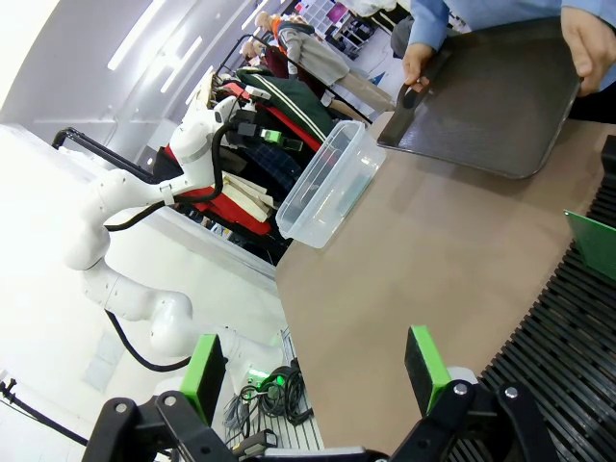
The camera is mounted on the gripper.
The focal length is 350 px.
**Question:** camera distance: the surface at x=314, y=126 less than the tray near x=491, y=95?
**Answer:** No

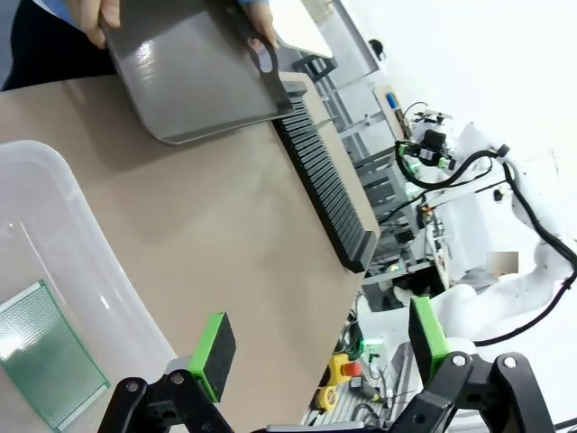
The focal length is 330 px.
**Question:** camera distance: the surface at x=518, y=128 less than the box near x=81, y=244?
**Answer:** No

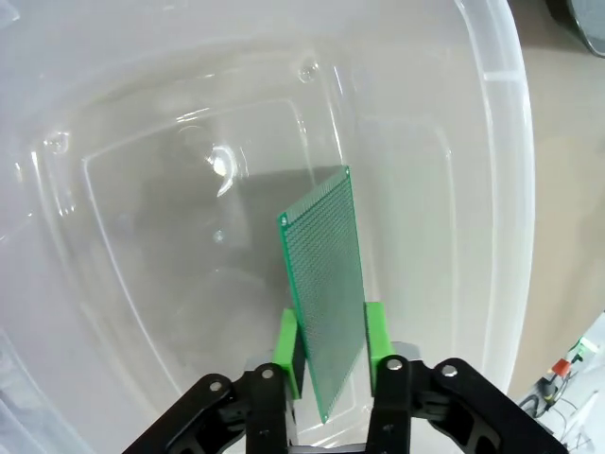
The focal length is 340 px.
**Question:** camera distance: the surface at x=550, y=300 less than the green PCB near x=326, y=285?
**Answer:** No

